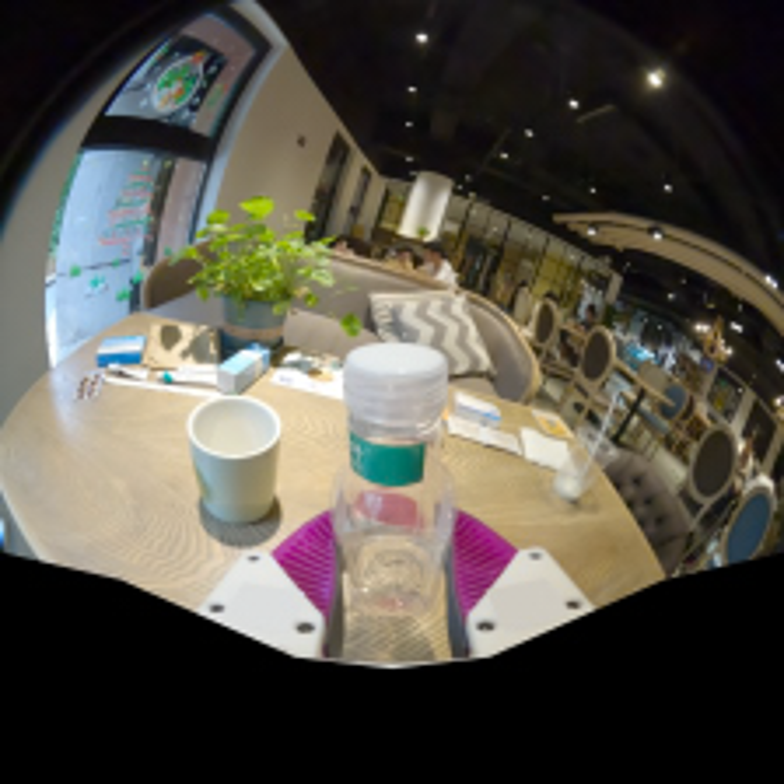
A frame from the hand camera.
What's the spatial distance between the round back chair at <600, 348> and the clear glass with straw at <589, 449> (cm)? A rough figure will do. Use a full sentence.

The round back chair at <600, 348> and the clear glass with straw at <589, 449> sit about 219 cm from each other.

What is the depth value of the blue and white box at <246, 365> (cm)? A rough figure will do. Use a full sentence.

The camera sees the blue and white box at <246, 365> at a depth of 43 cm.

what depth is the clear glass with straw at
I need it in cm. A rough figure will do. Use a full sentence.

The image puts the clear glass with straw at a depth of 40 cm.

